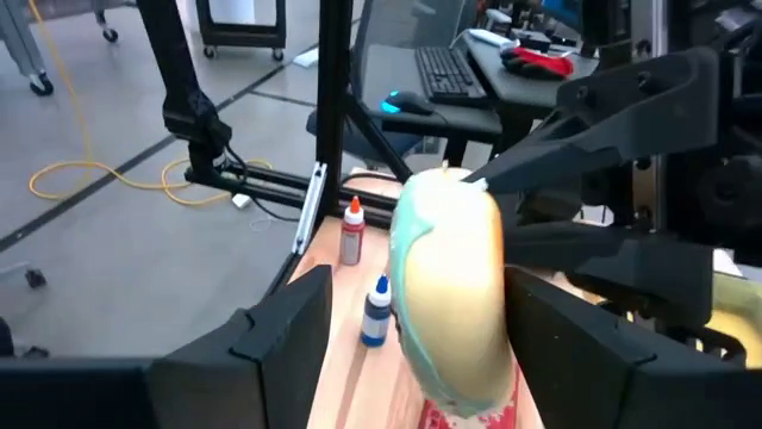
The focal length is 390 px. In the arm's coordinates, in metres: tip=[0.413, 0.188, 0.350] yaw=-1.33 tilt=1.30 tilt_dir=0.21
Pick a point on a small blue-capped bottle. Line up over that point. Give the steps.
Small blue-capped bottle: pixel (376, 317)
Where the gripper would land: (419, 282)
Gap right in the image ~ 0.015 m (as if seen from straight overhead; perspective puts the point's pixel left of the landing spot)
Gap up in the image ~ 0.230 m (as if seen from straight overhead; perspective puts the point's pixel below the landing spot)
Image right, in the arm's axes = (cos(yaw), sin(yaw)) = (cos(-1.33), sin(-1.33)) = (0.238, -0.971)
Image up, in the arm's axes = (-sin(yaw), cos(yaw)) = (0.971, 0.238)
Move = gap right * image right + gap up * image up = 0.015 * (0.238, -0.971) + 0.230 * (0.971, 0.238) = (0.227, 0.040) m
Target = tip + move = (0.413, 0.188) + (0.227, 0.040) = (0.640, 0.228) m
Distance to move = sqrt(0.227**2 + 0.040**2) = 0.230 m
Lined up before moving (within 0.02 m)? 0.230 >= 0.02, so no
